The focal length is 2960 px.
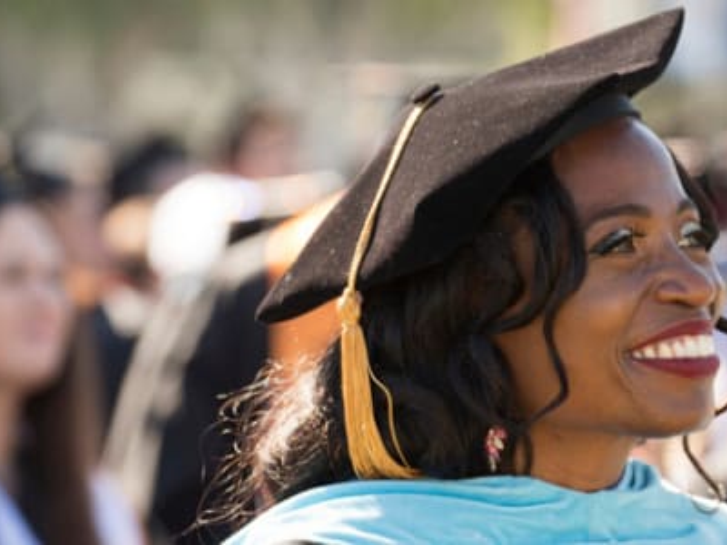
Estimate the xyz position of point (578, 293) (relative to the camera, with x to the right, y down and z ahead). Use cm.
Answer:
(28, 3, 378)

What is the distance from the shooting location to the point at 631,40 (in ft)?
12.8

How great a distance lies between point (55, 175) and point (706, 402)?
26.1 ft

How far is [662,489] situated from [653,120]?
876 cm

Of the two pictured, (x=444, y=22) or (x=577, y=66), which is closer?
(x=577, y=66)

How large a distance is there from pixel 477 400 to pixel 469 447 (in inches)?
3.2

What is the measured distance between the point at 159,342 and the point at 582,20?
6.02 metres

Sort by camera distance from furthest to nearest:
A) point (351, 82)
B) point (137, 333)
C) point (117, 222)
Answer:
point (351, 82) → point (117, 222) → point (137, 333)

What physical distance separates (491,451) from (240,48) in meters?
28.1

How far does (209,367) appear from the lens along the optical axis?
7391mm

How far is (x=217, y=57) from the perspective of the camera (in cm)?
3263

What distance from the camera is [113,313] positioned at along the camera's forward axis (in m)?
10.5

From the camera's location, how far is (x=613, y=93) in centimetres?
385

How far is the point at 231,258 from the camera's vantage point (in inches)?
305

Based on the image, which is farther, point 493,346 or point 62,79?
point 62,79

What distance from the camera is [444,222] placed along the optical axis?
373cm

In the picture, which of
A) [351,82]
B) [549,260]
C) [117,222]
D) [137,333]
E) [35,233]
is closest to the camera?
[549,260]

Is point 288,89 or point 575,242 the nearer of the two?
point 575,242

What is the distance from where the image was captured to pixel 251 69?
31885 mm

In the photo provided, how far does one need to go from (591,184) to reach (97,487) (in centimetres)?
296

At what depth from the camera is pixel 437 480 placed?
3811 mm

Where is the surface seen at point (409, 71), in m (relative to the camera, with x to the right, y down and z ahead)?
(0.32, -1.38, 20.36)

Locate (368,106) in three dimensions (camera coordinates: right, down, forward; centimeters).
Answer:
(4, -132, 2346)
